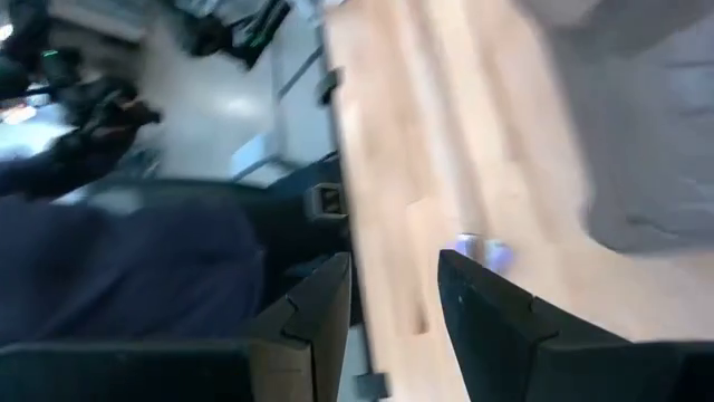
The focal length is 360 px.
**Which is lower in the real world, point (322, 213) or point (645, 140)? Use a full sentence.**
The one that's lower is point (645, 140).

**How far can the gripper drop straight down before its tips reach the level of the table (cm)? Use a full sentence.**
The fingertips are 21.0 cm off the table.

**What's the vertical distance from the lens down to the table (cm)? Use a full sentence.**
The camera is 28.7 cm above the table.

